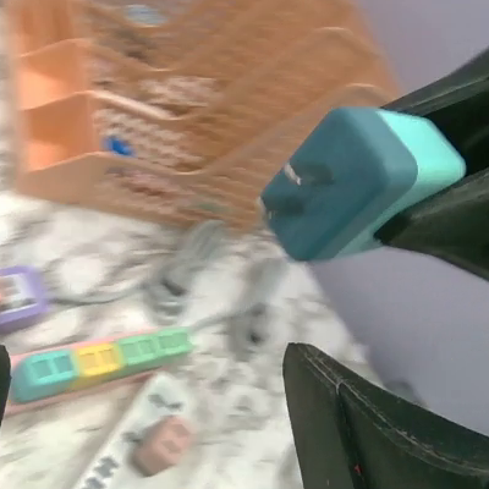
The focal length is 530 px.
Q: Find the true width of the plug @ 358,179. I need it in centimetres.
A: ~3 cm
